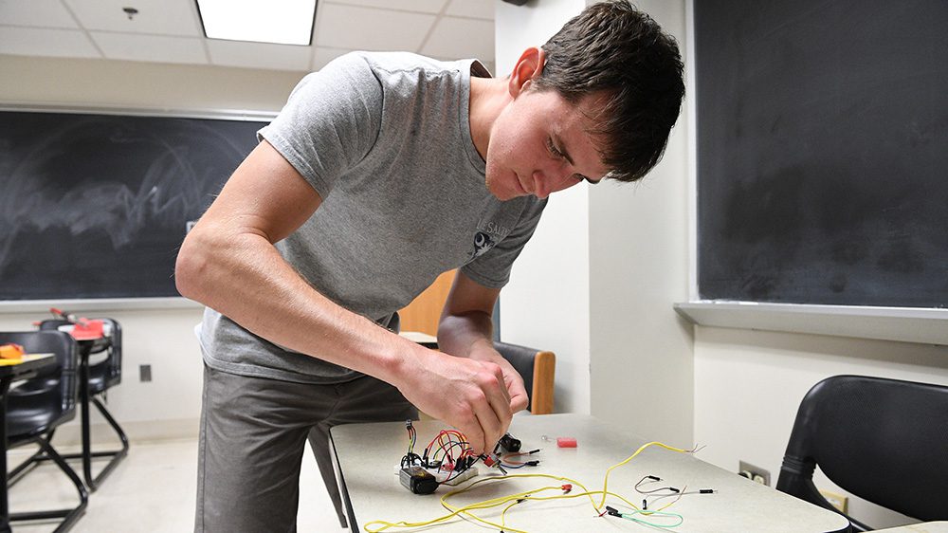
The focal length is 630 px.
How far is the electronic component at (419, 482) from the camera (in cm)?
75.9
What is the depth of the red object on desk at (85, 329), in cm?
335.5
